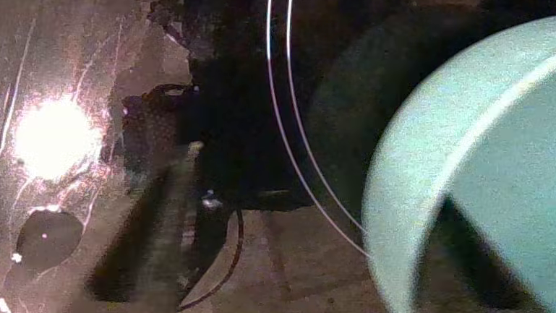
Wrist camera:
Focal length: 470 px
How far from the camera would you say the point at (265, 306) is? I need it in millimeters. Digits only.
166

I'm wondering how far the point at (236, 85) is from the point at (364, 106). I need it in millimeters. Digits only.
41

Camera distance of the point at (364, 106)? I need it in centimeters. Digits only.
15.0

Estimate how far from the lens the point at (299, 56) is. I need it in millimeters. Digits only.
143

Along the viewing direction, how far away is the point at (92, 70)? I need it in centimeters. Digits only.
13.4

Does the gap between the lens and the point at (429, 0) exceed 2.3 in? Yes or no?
Yes

